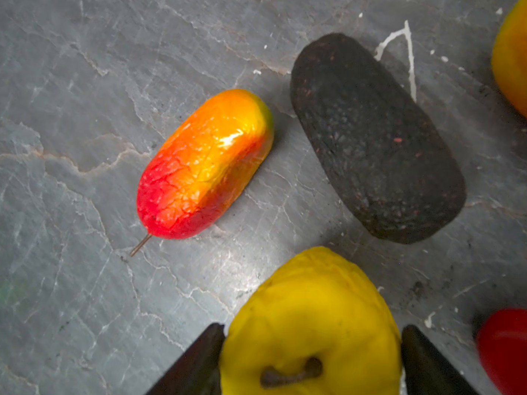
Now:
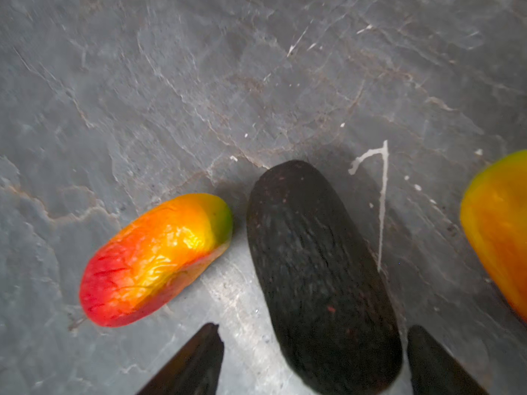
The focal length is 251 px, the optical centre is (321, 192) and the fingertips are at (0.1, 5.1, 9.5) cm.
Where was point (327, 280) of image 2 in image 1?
[389, 116]
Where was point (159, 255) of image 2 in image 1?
[214, 148]
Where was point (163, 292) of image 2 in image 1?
[220, 192]
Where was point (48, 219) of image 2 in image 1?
[80, 174]
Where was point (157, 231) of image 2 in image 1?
[208, 124]
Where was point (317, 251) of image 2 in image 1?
[374, 94]
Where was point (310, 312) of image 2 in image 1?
[377, 150]
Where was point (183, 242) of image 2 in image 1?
[236, 130]
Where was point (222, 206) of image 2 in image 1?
[262, 101]
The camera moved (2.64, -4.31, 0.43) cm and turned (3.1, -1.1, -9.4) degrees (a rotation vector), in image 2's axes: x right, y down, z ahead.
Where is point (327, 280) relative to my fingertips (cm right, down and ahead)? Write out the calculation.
In image 1: (389, 116)
Lens distortion: small
Without the rotation = (389, 116) rotated by (-3.1, 1.1, 9.4) degrees = (404, 142)
Parallax in y = 142 − 280 = -138 px
Pixels from centre = 142 − 192 = -50 px
Depth = (focal length × move down − pixels from centre × move ahead) ÷ parallax = (251 × (-4.31) − (-50) × 0.43) ÷ (-138) = (-1081.81 − (-21.5)) ÷ (-138) = -1060.31 ÷ (-138) = 7.7 cm
Right of the camera ≈ 0.2 cm
Down from the camera ≈ 2.5 cm
From the fingertips = (right, down, depth) − fingertips = (0.2, 2.5, 7.7) − (0.1, 5.1, 9.5) = (0.1, -2.6, -1.8) cm
Is that point where the fingertips would close? no
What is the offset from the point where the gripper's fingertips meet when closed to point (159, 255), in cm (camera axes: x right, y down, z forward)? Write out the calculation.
In image 1: (214, 148)
Lens distortion: small
Without the rotation = (214, 148) rotated by (-3.1, 1.1, 9.4) degrees = (228, 146)
Parallax in y = 146 − 255 = -109 px
Pixels from centre = 146 − 192 = -46 px
Depth = (focal length × move down − pixels from centre × move ahead) ÷ parallax = (251 × (-4.31) − (-46) × 0.43) ÷ (-109) = (-1081.81 − (-19.78)) ÷ (-109) = -1062.03 ÷ (-109) = 9.7 cm
Right of the camera = (x − centre x) × depth ÷ focal length = (159 − 321) × 9.7 ÷ 251 = -6.3 cm
Down from the camera = (y − centre y) × depth ÷ focal length = (255 − 192) × 9.7 ÷ 251 = 2.4 cm
From the fingertips = (right, down, depth) − fingertips = (-6.3, 2.4, 9.7) − (0.1, 5.1, 9.5) = (-6.4, -2.7, 0.2) cm
Is that point where the fingertips would close? no
